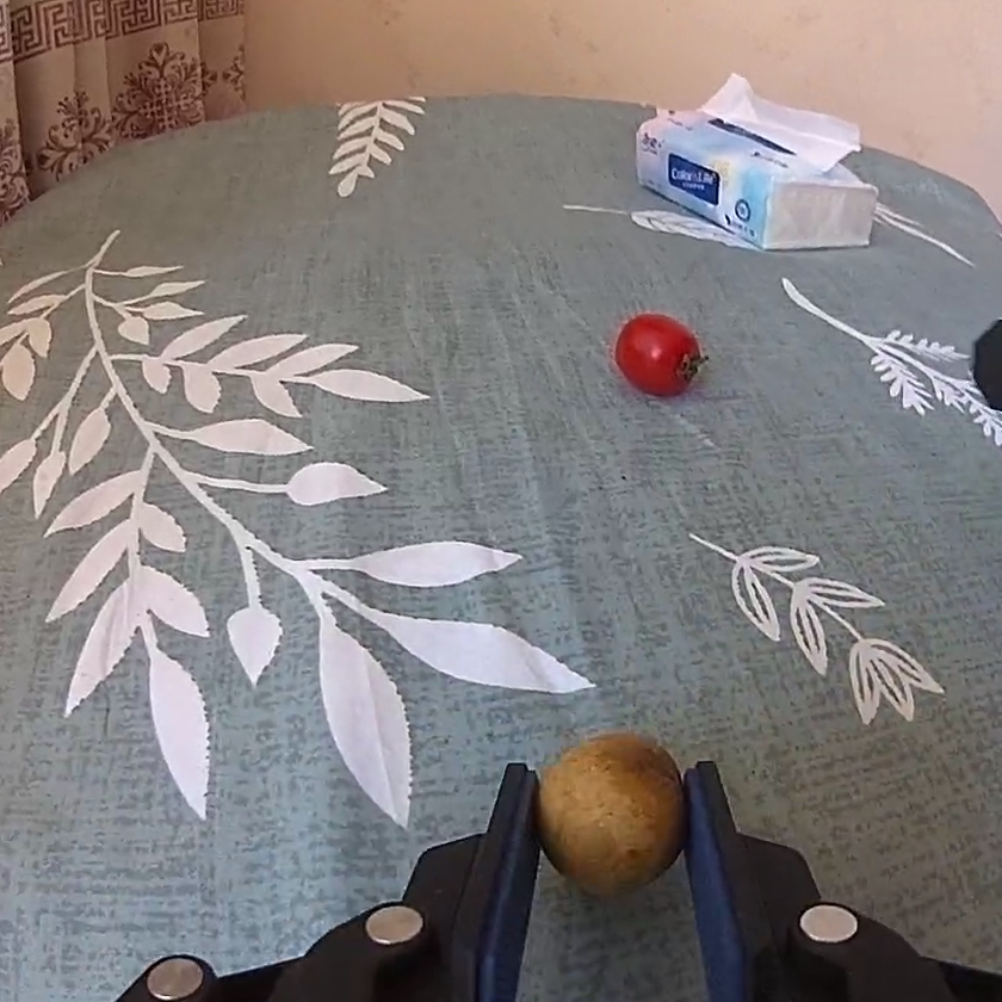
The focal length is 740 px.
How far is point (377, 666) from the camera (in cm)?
15.9
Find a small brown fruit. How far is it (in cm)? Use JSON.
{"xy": [610, 828], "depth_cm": 10.5}
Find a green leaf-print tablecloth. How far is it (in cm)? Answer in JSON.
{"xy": [23, 826], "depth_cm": 11.4}
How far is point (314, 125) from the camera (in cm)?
41.6
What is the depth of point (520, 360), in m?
0.254
